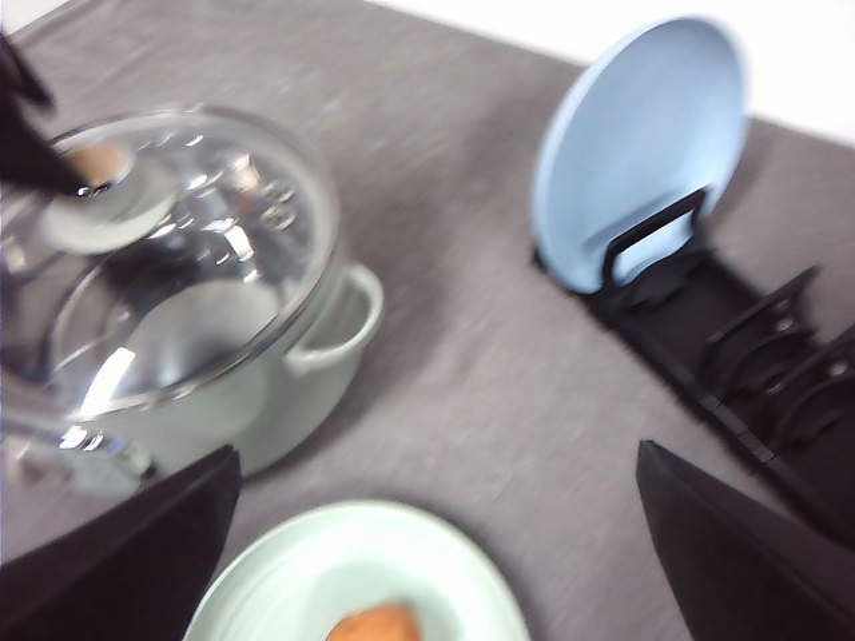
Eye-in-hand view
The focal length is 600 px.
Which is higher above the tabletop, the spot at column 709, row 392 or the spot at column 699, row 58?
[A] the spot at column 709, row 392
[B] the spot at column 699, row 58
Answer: B
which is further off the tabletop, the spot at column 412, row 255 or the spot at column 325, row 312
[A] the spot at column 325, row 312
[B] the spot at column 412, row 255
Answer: A
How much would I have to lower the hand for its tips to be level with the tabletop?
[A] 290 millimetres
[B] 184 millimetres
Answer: A
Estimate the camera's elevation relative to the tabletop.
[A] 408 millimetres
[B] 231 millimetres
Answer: A
